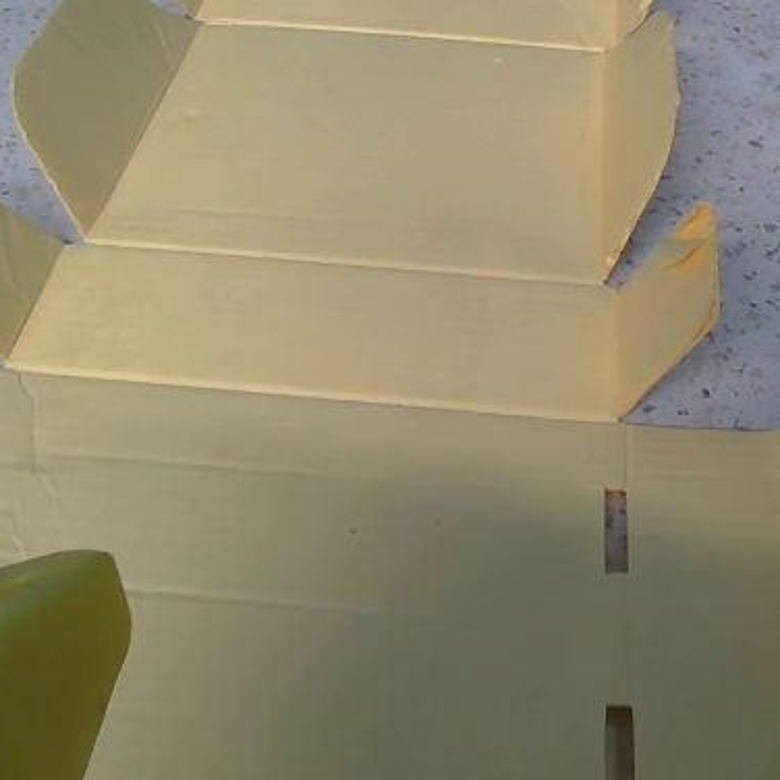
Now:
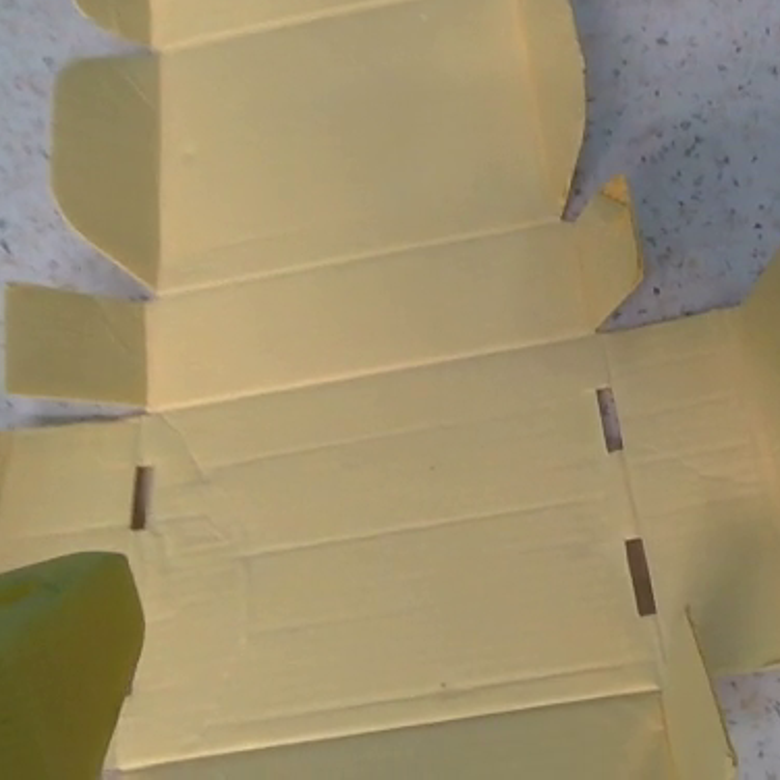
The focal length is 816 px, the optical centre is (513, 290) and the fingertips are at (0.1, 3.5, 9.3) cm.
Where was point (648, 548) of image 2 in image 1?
[639, 723]
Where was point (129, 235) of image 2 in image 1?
[82, 166]
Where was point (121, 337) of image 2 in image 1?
[15, 265]
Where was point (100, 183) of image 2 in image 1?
[75, 98]
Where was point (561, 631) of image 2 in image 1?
out of view
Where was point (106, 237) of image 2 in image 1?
[54, 155]
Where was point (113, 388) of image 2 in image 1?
out of view
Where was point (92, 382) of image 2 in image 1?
out of view
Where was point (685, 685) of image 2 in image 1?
out of view
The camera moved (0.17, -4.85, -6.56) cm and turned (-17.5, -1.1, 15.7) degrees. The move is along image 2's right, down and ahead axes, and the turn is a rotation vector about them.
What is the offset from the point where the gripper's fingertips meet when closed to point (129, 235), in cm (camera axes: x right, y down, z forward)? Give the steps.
Match in image 1: (82, 166)
Lens distortion: small
Corrected for the turn = (82, 166) rotated by (17.5, 1.1, -15.7) degrees = (17, 30)
Disparity in y = 30 - 235 = -205 px
Pixels from centre = 30 - 290 = -260 px
Depth = (focal length * move down - pixels from centre * move ahead) / disparity = (816 * (-4.85) - (-260) * (-6.56)) / (-205) = (-3957.6 - 1705.6) / (-205) = -5663.2 / (-205) = 27.6 cm
Right of the camera = (x - centre x) * depth / focal length = (129 - 513) * 27.6 / 816 = -13.0 cm
Down from the camera = (y - centre y) * depth / focal length = (235 - 290) * 27.6 / 816 = -1.9 cm
From the fingertips = (right, down, depth) - fingertips = (-13.0, -1.9, 27.6) - (0.1, 3.5, 9.3) = (-13.1, -5.4, 18.3) cm
If I closed now, would that point be between the fingertips? no
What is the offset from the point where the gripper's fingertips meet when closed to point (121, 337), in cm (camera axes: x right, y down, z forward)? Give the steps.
Match in image 1: (15, 265)
Lens distortion: small
Corrected for the turn = (15, 265) rotated by (17.5, 1.1, -15.7) degrees = (-1, 151)
Disparity in y = 151 - 337 = -186 px
Pixels from centre = 151 - 290 = -139 px
Depth = (focal length * move down - pixels from centre * move ahead) / disparity = (816 * (-4.85) - (-139) * (-6.56)) / (-186) = (-3957.6 - 911.84) / (-186) = -4869.44 / (-186) = 26.2 cm
Right of the camera = (x - centre x) * depth / focal length = (121 - 513) * 26.2 / 816 = -12.6 cm
Down from the camera = (y - centre y) * depth / focal length = (337 - 290) * 26.2 / 816 = 1.5 cm
From the fingertips = (right, down, depth) - fingertips = (-12.6, 1.5, 26.2) - (0.1, 3.5, 9.3) = (-12.7, -2.0, 16.9) cm
If I closed now, would that point be between the fingertips? no
